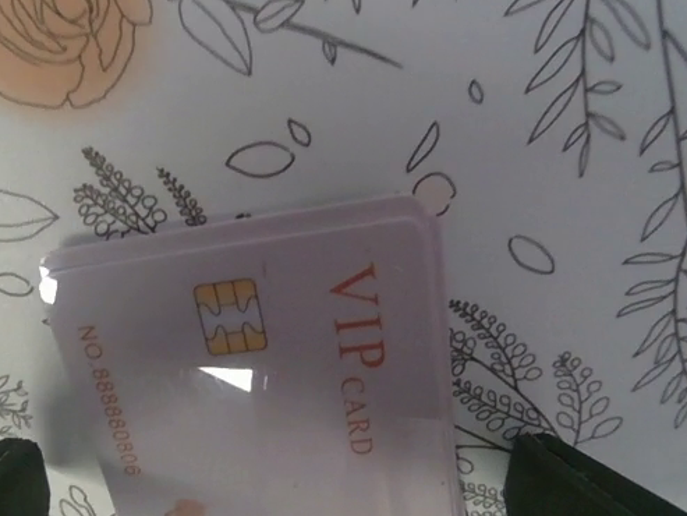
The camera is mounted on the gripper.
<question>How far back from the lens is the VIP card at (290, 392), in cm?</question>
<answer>approximately 9.1 cm</answer>
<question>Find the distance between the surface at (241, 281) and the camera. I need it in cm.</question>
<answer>approximately 8.4 cm</answer>
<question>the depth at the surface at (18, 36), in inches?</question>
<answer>approximately 2.8 in</answer>
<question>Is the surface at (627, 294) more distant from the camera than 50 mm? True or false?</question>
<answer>true</answer>
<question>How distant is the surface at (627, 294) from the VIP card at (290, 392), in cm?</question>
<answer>approximately 5.0 cm</answer>
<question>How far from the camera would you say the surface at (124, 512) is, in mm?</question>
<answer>approximately 100 mm</answer>
